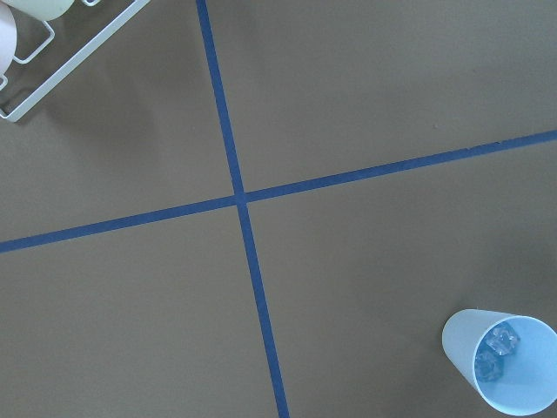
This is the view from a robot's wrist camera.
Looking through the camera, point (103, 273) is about 39 cm away.
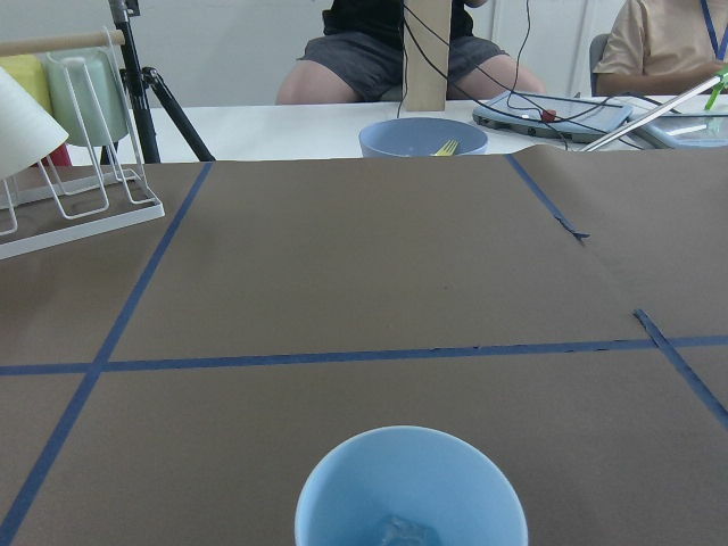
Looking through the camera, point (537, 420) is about 32 cm away.
